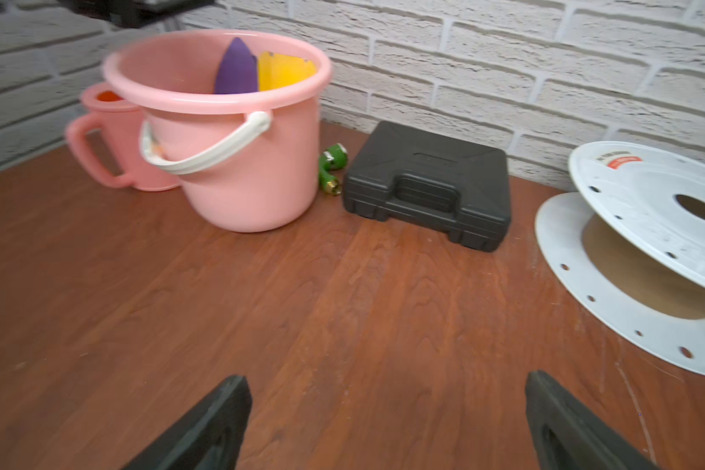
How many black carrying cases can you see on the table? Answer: There is one black carrying case on the table.
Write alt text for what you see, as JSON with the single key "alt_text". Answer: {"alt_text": "A wooden-looking tabletop with a pink bucket, a pink mug-like container, a black plastic case and a white spool in front of a white brick-patterned wall."}
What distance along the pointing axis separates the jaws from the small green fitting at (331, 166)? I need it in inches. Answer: 16.3 inches
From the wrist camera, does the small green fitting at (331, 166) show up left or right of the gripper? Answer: left
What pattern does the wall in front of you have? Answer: The wall has a white brick pattern.
